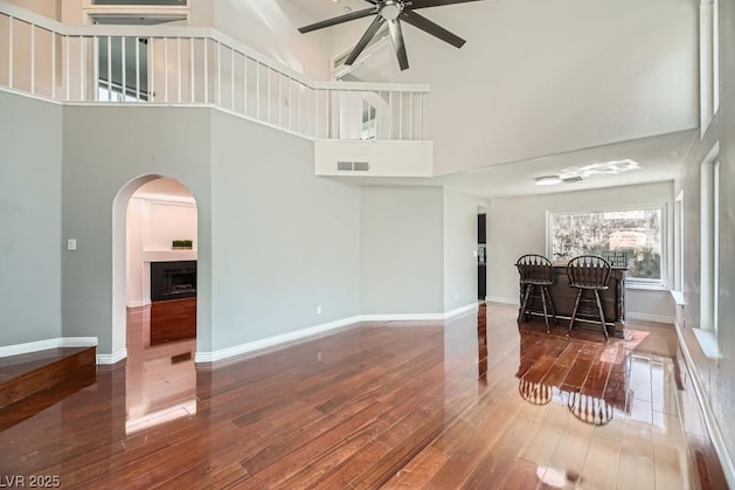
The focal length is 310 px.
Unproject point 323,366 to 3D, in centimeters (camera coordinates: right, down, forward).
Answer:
(-48, 132, 334)

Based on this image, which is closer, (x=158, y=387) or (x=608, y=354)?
(x=158, y=387)

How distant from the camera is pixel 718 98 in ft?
6.83

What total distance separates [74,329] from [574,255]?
24.9ft

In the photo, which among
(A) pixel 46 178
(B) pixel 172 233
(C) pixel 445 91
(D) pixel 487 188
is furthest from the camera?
(B) pixel 172 233

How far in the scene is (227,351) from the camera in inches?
141

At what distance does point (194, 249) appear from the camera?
7430 mm

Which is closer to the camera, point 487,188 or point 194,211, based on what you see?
point 487,188

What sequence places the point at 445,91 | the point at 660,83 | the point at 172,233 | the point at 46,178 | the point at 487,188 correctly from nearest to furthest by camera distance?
the point at 660,83, the point at 46,178, the point at 445,91, the point at 487,188, the point at 172,233

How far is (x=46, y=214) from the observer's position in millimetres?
3282

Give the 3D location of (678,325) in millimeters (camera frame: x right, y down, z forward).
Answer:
(4296, 1115, 4252)

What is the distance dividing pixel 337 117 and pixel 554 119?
306 cm

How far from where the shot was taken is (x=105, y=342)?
3.39 m

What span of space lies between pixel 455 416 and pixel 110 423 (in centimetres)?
255

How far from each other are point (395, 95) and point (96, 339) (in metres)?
5.00

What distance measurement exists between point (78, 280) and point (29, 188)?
1033 millimetres

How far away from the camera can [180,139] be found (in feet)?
11.2

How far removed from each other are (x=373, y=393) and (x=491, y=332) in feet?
8.34

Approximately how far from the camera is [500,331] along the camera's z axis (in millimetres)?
4596

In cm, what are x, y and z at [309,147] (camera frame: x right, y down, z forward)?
(-84, -140, 446)

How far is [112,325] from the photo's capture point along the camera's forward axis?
3.41m

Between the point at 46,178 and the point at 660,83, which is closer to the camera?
the point at 660,83

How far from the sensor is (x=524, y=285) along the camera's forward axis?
5.20 m
